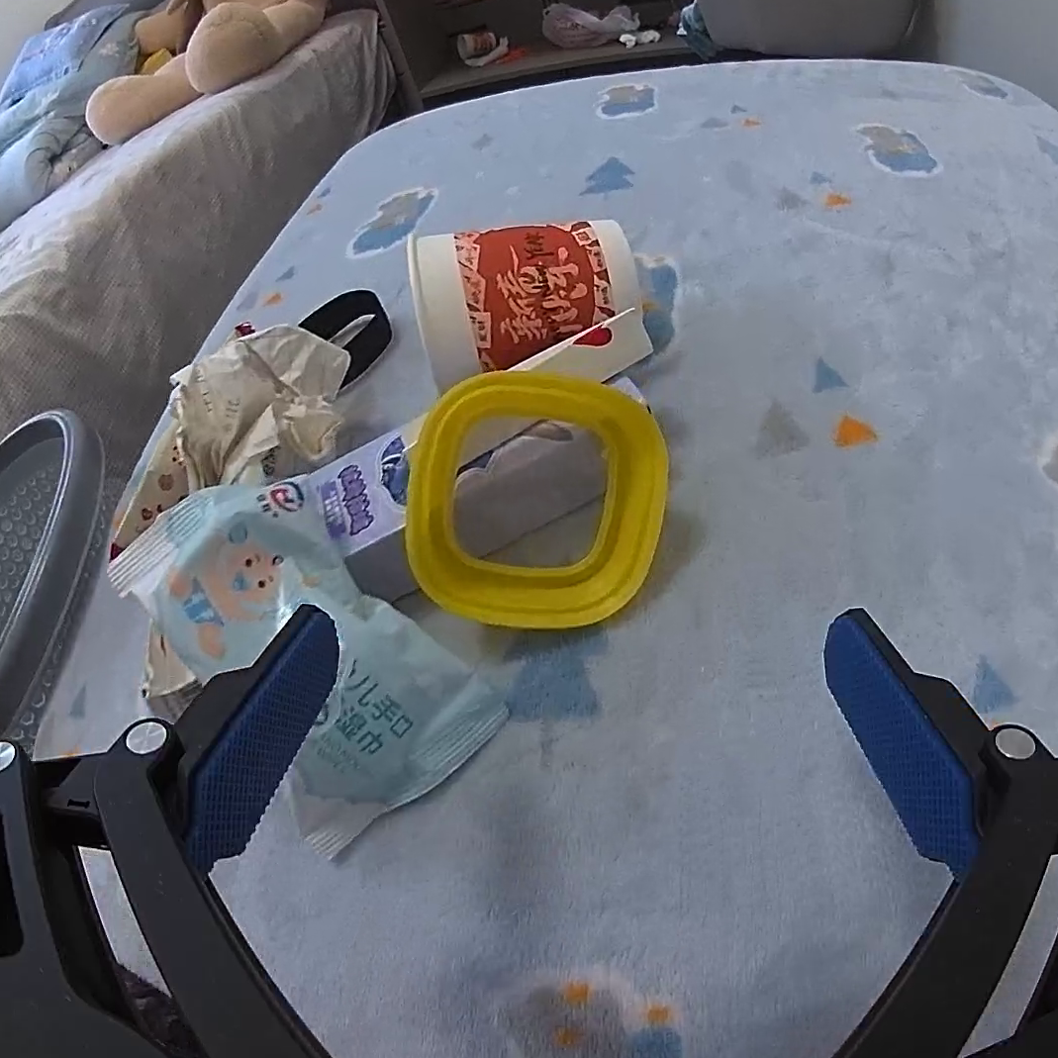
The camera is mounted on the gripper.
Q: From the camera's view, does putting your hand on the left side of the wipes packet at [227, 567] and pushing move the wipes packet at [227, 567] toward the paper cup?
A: yes
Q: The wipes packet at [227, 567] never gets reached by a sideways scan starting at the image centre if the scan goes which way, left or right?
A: right
